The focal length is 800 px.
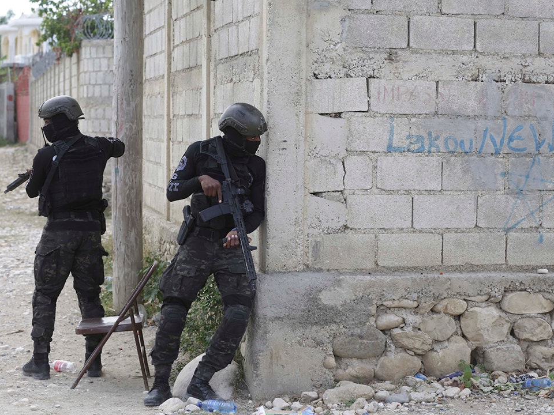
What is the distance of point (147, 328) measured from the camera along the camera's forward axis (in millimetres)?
6621

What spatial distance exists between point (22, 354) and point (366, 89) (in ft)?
10.4

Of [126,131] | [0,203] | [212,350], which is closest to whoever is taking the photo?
[212,350]

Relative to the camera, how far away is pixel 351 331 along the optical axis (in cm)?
480

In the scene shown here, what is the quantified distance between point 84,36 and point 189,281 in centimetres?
969

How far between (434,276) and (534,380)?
0.88 m

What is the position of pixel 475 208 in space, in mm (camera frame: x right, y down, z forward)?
(1213, 9, 4929)

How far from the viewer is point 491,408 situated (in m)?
4.59

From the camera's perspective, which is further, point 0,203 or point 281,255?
point 0,203

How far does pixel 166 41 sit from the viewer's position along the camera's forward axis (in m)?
7.43

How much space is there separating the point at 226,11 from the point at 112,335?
2750mm

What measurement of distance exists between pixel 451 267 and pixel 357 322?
68 centimetres

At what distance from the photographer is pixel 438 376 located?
4945 mm

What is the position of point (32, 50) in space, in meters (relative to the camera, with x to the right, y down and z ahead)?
(-14.84, -9.52, 48.37)

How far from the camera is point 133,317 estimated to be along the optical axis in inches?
199

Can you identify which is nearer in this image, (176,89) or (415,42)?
(415,42)

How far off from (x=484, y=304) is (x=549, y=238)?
59 cm

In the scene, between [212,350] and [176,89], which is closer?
[212,350]

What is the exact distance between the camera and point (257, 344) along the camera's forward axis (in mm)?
4686

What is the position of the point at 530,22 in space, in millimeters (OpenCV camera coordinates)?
(1547, -1135, 4930)

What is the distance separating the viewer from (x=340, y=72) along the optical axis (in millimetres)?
4713

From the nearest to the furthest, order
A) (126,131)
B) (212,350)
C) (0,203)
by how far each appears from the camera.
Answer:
1. (212,350)
2. (126,131)
3. (0,203)

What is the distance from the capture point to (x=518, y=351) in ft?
16.4
